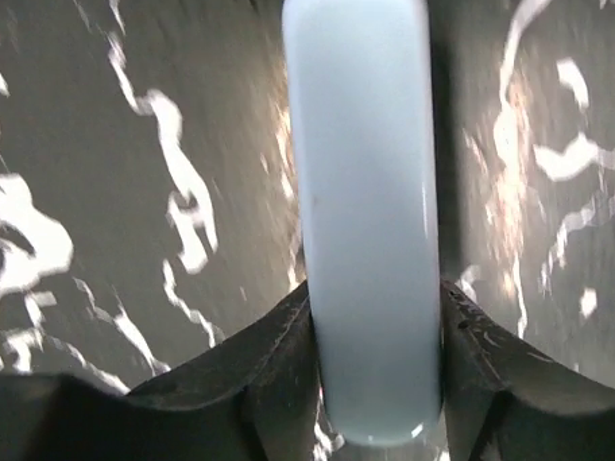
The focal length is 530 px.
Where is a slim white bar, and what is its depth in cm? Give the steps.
Location: (355, 24)
Opposite edges: (300, 205), (435, 198)
Span in pixels = sqrt((435 - 300)^2 + (205 - 198)^2) = 135 px
True span: about 2.7 cm
Depth = focal length * true span / span in pixels = 530 * 2.7 / 135 = 10.6 cm
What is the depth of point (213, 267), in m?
0.161
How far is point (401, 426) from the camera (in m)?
0.120
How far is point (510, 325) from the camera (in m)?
0.167
